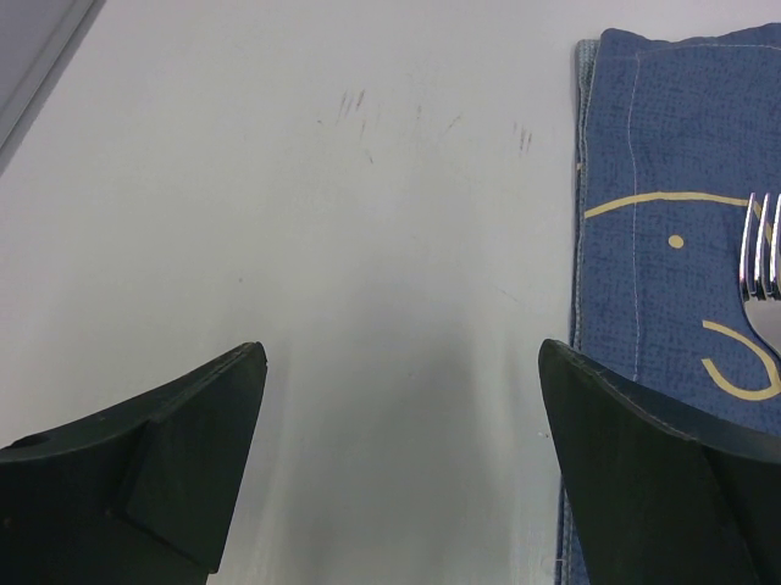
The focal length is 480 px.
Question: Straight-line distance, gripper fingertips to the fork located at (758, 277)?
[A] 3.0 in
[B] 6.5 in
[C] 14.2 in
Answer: B

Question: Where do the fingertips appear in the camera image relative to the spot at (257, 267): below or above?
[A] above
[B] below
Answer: B

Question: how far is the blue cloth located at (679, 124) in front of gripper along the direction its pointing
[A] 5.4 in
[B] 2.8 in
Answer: A

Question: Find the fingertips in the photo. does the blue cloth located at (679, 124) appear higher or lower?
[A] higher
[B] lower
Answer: A

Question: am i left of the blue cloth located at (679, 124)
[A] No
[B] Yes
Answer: B

